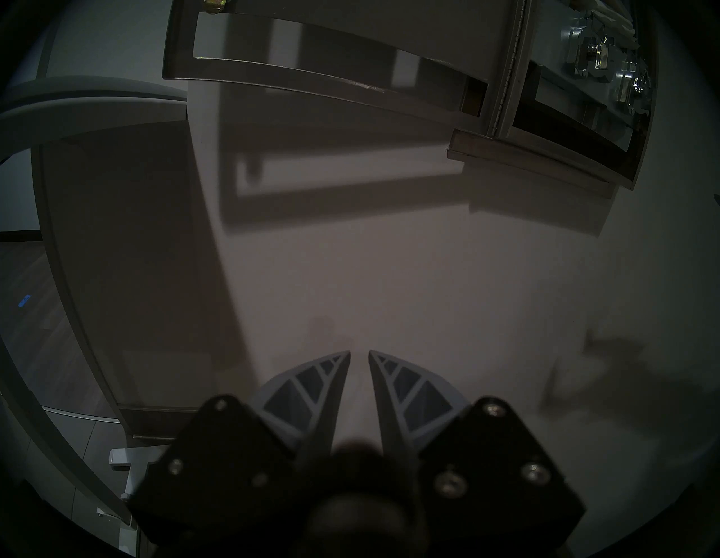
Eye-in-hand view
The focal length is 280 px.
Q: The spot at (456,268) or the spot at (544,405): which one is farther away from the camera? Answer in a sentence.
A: Measured from the camera, the farther of the spot at (456,268) and the spot at (544,405) is the spot at (544,405).
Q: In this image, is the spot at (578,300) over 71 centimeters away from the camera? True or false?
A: False
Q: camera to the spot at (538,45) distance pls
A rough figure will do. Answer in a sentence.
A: From the viewpoint of this photo, the spot at (538,45) is 23 centimeters away.
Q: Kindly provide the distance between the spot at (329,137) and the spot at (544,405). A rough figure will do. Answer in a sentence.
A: distance from the spot at (329,137) to the spot at (544,405) is roughly 92 centimeters
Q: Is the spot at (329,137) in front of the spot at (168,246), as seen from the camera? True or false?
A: True
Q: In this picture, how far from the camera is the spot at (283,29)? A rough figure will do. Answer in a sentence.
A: Relative to the camera, the spot at (283,29) sits at a depth of 21 centimeters.
